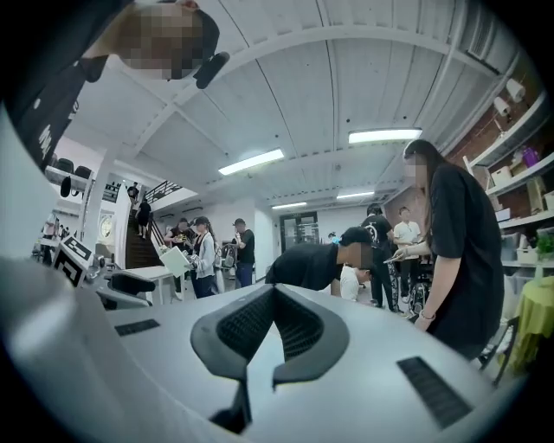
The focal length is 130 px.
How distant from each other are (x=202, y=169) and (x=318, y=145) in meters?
2.572

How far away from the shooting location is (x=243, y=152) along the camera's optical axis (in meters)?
2.316

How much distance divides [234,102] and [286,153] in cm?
135.0

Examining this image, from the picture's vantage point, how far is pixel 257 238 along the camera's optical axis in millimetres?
4109

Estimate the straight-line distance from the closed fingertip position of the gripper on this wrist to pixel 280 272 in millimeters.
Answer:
850

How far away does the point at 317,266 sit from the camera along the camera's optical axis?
75.2cm

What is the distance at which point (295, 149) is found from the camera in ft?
7.537

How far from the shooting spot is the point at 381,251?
1.532 m

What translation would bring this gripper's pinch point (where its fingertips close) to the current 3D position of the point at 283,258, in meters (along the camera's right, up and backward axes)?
(0.057, -0.219, -0.804)

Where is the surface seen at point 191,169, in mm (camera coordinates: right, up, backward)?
(-1985, 1203, -2628)

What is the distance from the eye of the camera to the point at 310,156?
2.465m

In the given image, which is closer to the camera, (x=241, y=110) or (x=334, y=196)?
(x=241, y=110)

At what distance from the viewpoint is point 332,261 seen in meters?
0.780

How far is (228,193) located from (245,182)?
3.114 ft

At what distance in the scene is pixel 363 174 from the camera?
10.209ft

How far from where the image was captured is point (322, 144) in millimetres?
2168

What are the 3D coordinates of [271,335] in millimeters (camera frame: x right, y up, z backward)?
(-22, -502, -460)

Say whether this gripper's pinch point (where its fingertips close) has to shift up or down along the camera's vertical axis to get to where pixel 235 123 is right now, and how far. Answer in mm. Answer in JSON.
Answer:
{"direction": "up", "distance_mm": 1512}

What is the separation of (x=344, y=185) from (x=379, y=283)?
312.8cm

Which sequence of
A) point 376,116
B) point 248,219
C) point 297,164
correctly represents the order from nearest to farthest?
point 376,116, point 297,164, point 248,219

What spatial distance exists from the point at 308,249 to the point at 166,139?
2807 mm

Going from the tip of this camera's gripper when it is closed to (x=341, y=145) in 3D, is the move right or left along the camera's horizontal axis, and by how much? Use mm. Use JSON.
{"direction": "right", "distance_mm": 1257}

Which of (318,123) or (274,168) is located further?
(274,168)

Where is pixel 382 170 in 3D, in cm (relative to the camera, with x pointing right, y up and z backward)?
(283.5, 135.4, -280.7)

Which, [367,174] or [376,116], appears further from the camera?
[367,174]

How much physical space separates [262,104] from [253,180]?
6.941 ft

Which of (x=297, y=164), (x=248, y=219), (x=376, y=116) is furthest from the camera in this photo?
(x=248, y=219)
